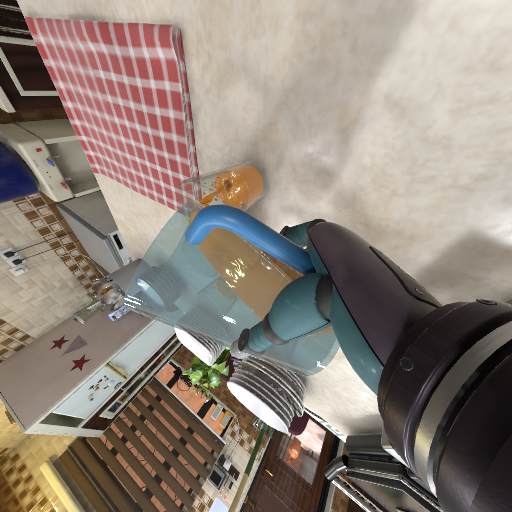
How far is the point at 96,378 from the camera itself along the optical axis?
1952 mm

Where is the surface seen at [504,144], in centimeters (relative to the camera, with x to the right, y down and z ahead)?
(20.1, -9.0, 15.7)

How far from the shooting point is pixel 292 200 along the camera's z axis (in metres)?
0.286

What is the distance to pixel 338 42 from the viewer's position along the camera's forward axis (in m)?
0.175

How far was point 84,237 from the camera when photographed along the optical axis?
1590 millimetres

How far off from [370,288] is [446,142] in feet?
0.639

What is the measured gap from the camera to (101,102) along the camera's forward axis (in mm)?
388

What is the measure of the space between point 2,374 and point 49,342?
1.146 ft

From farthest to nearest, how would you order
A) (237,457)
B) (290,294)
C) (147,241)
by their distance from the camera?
1. (237,457)
2. (147,241)
3. (290,294)

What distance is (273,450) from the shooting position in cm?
288.2

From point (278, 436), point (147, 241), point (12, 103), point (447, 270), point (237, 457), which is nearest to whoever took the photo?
point (447, 270)

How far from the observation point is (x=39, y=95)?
0.900 metres

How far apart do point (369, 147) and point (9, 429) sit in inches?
163.66

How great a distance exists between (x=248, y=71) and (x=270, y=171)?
111 millimetres

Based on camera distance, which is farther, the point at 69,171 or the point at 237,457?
the point at 237,457

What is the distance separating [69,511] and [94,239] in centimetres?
309.0

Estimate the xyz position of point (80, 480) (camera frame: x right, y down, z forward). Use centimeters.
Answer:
(-208.3, 266.4, 230.4)

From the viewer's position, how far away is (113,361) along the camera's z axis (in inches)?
80.60

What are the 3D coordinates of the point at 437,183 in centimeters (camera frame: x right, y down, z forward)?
(17.9, -7.2, 19.1)

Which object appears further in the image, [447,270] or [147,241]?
[147,241]

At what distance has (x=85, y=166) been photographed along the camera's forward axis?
1.452 metres

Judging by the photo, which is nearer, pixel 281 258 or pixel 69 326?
pixel 281 258

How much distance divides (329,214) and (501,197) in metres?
0.151
